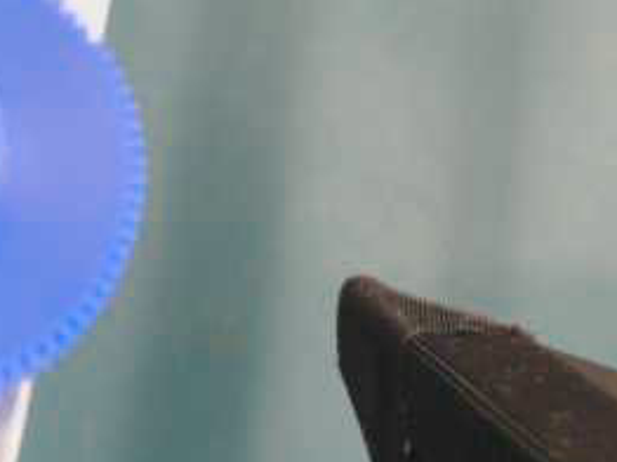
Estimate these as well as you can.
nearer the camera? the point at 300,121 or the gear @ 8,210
The gear @ 8,210
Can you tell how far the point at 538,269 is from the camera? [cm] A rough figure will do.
Around 43 centimetres
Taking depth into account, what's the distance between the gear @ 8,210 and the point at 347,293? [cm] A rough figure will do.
Around 19 centimetres
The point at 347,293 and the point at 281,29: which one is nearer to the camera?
The point at 347,293
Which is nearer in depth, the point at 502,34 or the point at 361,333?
The point at 361,333
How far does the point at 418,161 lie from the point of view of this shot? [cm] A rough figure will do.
Around 44 centimetres
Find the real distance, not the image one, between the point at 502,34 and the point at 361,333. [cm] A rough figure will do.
Around 32 centimetres
